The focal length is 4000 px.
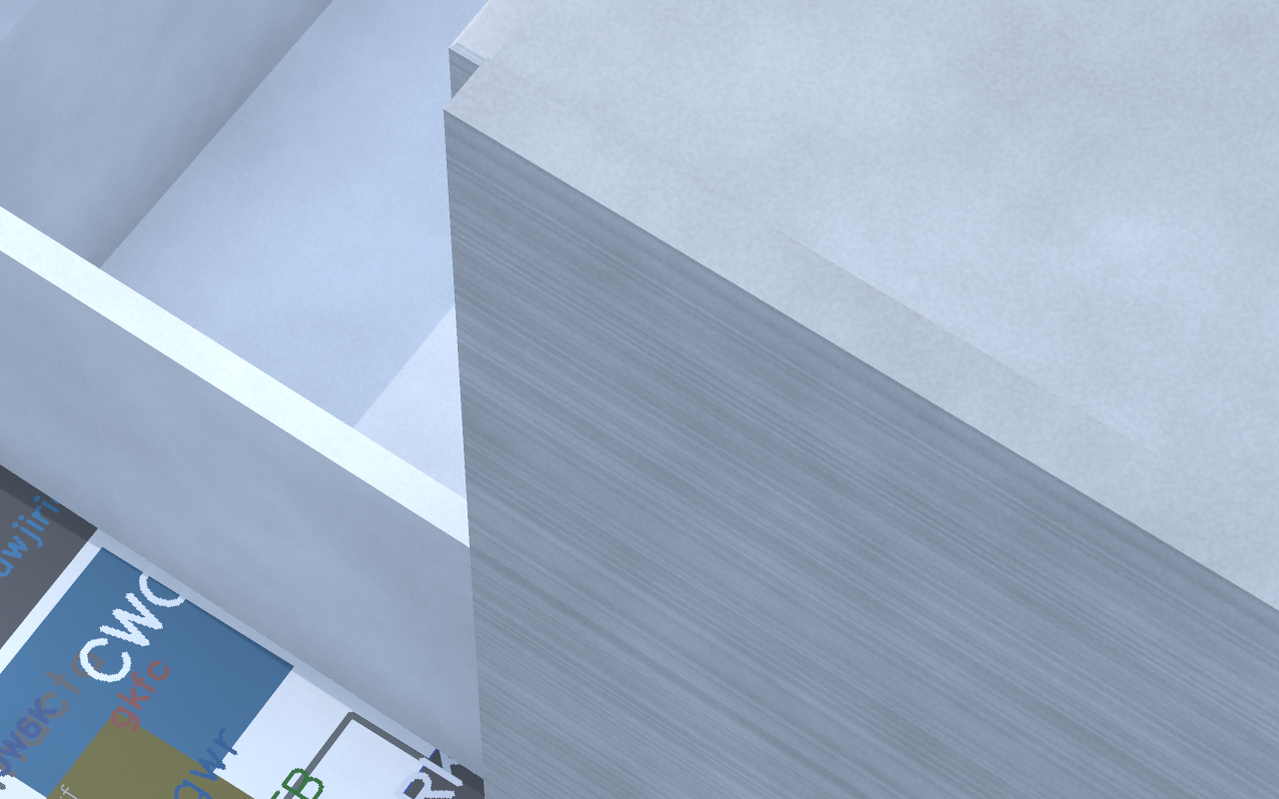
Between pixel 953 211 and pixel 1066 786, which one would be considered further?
pixel 1066 786

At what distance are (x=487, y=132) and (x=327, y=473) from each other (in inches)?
8.37

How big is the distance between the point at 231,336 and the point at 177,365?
13.1 cm

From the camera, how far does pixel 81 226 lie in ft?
2.974

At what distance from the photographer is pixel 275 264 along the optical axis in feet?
3.048

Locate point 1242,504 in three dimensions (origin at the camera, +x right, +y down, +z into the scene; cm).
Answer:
(8.4, 1.5, 55.7)

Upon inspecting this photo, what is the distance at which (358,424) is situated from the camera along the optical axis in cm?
91.0

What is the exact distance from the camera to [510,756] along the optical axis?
79.0 centimetres

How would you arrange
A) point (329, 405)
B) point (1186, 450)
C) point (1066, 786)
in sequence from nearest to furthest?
point (1186, 450), point (1066, 786), point (329, 405)

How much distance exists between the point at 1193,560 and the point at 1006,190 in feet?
0.210

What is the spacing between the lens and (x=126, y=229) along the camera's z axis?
0.929 meters

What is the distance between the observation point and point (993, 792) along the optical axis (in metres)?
0.658

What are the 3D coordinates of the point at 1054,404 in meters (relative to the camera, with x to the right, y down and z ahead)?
(0.058, 0.001, 0.564)

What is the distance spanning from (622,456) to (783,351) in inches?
2.78

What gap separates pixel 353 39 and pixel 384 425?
105 millimetres

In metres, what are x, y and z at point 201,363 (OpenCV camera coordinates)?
(-0.086, -0.007, 0.788)

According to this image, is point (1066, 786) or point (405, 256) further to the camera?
point (405, 256)

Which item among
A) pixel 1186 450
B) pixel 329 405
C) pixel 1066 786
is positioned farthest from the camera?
pixel 329 405

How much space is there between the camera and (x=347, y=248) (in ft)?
3.055

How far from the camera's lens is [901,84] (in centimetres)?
58.9

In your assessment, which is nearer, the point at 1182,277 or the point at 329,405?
the point at 1182,277

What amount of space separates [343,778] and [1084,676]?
31.4 centimetres

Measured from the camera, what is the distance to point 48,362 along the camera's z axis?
834 mm
